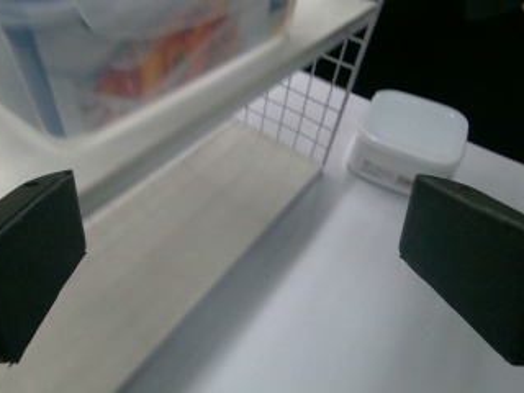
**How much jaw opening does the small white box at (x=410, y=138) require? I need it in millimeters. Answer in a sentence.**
The small white box at (x=410, y=138) is roughly 109 mm across.

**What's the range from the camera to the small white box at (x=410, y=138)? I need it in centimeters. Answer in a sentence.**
The estimated depth of the small white box at (x=410, y=138) from the camera is 39.8 cm.

